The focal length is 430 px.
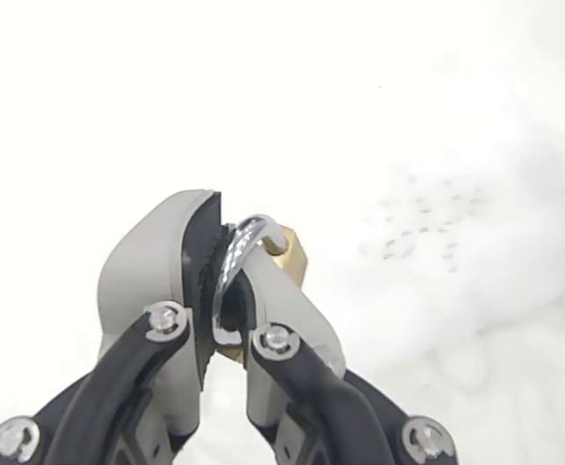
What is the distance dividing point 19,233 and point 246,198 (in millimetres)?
146

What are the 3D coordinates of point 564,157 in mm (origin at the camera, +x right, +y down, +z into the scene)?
(238, -64, 381)

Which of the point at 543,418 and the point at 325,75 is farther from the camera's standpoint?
the point at 325,75

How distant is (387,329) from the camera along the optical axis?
28.0cm

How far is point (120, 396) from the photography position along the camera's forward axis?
73mm

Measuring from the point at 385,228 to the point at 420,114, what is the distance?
11.4cm

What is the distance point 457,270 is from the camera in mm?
309

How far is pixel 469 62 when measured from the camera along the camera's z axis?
40.1 centimetres

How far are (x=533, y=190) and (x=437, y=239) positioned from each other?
0.344ft

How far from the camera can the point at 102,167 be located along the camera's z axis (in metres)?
0.27

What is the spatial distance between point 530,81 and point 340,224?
10.06 inches

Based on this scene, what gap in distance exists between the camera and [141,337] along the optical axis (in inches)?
3.28

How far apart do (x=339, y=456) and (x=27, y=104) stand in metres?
0.30

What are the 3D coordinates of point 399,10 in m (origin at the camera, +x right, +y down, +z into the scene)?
(0.110, -0.209, 0.408)

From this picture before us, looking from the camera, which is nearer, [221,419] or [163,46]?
[221,419]

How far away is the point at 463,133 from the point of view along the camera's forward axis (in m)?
0.36

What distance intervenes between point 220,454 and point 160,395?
17.0 cm

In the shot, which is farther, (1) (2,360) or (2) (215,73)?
(2) (215,73)

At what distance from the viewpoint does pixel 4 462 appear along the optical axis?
62mm

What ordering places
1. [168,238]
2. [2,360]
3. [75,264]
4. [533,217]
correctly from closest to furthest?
1. [168,238]
2. [2,360]
3. [75,264]
4. [533,217]

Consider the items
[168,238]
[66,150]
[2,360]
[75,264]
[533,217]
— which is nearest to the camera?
[168,238]

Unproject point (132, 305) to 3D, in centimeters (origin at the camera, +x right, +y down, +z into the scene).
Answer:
(-3.4, 1.7, 9.5)

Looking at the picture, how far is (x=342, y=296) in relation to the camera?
280 mm
